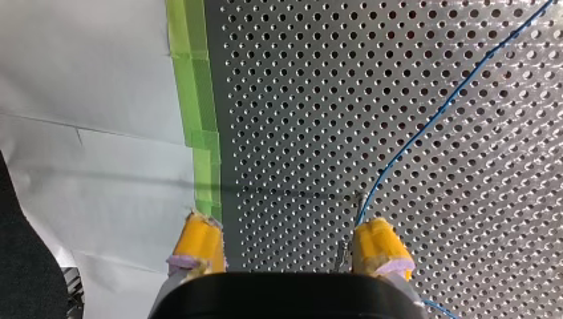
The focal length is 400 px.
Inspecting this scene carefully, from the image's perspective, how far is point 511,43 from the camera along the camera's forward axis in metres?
0.406

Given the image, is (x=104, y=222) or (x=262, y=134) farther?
(x=104, y=222)

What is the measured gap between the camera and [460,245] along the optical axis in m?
0.507

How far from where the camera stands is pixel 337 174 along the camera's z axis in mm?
511

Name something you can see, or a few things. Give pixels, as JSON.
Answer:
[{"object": "thin blue cable", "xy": [424, 130]}]

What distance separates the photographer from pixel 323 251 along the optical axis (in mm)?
563

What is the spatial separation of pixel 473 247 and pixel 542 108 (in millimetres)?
185

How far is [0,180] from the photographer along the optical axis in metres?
0.671

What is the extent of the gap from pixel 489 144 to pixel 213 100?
333 millimetres

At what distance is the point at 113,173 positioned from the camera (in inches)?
24.16

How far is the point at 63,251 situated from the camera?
74.1 centimetres

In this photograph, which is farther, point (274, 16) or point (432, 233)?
point (432, 233)

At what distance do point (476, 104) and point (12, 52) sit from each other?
622mm

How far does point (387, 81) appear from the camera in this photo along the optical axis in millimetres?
451

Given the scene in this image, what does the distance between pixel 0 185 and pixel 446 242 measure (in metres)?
0.706

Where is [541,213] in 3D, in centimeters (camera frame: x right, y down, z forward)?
(29.9, 4.9, 46.5)

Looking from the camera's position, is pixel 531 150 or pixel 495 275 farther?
pixel 495 275

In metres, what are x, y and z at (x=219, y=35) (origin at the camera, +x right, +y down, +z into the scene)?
(-0.076, -0.162, 0.479)
